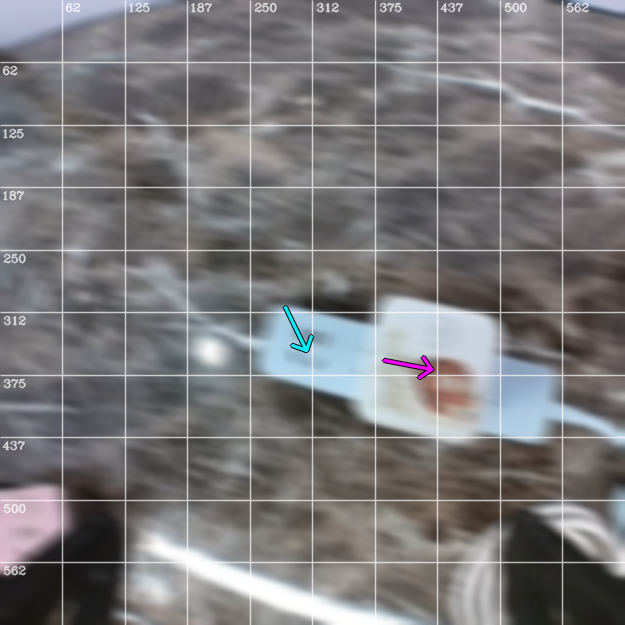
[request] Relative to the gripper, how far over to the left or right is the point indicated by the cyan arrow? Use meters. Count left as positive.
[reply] 0.005
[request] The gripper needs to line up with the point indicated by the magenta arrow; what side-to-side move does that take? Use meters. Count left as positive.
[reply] -0.048
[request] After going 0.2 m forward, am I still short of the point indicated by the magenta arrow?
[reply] No
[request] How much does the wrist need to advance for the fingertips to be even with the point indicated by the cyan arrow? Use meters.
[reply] 0.163
